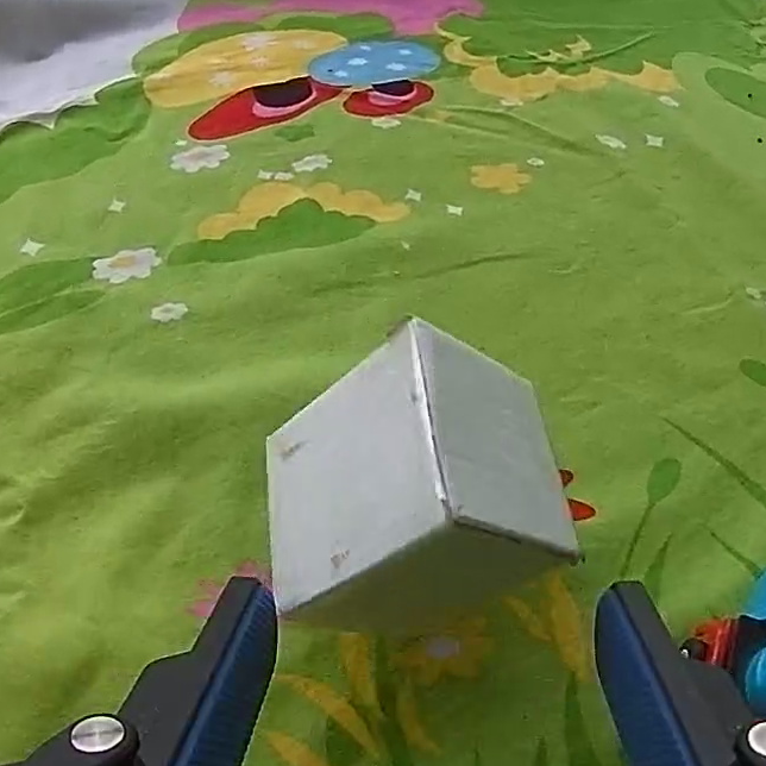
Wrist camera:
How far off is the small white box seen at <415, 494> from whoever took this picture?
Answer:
approx. 11.3 centimeters
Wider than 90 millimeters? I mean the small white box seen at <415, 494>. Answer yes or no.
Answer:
no
